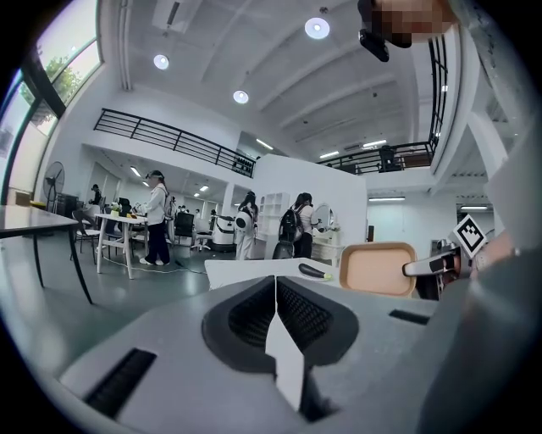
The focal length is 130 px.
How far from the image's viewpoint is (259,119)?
5.04m

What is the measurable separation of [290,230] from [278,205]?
5.612 feet

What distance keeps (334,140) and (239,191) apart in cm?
561.6

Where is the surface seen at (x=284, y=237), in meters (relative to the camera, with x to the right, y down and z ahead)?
(0.158, 0.309, 1.675)

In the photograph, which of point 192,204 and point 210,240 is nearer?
point 210,240

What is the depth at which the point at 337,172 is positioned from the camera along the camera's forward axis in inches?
94.88

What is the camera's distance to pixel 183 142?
3.20 m

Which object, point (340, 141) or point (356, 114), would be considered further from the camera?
point (340, 141)

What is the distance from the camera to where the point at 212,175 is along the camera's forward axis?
151.35 inches

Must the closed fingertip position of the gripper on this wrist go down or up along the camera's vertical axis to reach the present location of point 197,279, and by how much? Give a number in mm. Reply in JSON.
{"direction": "down", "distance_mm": 885}

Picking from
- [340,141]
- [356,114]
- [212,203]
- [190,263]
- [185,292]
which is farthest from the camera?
[212,203]

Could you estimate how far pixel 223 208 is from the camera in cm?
407.4

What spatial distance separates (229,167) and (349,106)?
5.50 meters

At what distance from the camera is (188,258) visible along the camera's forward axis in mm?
2268

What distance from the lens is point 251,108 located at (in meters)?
4.68

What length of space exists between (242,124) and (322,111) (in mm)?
3462

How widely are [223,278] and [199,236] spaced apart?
3147 millimetres

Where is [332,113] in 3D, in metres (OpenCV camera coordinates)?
(2.573, -4.404, 4.401)

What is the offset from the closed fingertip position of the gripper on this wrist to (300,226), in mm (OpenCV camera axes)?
(336, 102, 1486)

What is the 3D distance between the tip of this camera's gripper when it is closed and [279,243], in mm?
1629

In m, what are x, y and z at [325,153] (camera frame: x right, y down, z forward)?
(3.158, -3.652, 6.967)

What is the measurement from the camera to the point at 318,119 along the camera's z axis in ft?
16.24

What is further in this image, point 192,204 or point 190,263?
point 192,204

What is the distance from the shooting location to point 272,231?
128.26 inches

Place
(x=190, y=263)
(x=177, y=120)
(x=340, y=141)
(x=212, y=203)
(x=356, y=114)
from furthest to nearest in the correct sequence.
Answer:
(x=212, y=203) → (x=340, y=141) → (x=356, y=114) → (x=177, y=120) → (x=190, y=263)

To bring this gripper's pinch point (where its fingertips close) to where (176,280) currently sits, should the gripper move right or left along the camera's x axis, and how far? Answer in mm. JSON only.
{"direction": "left", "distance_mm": 1296}

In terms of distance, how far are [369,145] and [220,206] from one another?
365.15 inches
